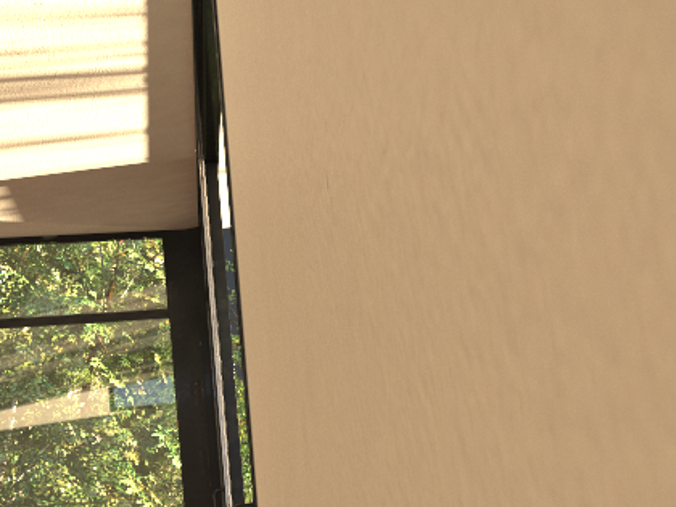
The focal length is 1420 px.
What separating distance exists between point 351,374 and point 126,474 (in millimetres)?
8019

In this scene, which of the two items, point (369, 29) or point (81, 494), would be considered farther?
point (81, 494)

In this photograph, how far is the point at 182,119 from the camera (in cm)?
597

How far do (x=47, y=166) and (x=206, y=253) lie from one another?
2.55 feet

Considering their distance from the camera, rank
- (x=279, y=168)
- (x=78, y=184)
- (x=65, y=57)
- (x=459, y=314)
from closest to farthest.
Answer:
(x=459, y=314), (x=279, y=168), (x=65, y=57), (x=78, y=184)

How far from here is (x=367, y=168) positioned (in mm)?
384

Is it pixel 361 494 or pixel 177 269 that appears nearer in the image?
pixel 361 494

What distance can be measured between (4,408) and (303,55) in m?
8.01

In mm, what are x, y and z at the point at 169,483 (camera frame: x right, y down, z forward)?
(-939, 1310, 8314)

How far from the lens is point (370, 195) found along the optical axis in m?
0.38

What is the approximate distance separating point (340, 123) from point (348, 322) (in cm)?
6

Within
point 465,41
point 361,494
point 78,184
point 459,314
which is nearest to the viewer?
point 465,41

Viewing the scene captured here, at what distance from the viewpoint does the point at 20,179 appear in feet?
21.1

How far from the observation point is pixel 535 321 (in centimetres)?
20

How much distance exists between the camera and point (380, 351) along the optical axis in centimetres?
38

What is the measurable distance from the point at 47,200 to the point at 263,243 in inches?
242

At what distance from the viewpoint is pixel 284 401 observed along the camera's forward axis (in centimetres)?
85

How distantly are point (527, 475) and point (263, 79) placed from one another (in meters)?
0.62

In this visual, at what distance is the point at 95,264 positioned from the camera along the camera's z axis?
8.47 meters

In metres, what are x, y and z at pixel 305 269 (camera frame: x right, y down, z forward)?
(-0.01, 0.01, 0.62)

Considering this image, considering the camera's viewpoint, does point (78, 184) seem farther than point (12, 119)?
Yes

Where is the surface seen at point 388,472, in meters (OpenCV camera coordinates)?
(0.01, 0.06, 0.38)

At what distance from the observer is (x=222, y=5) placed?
1.35 metres
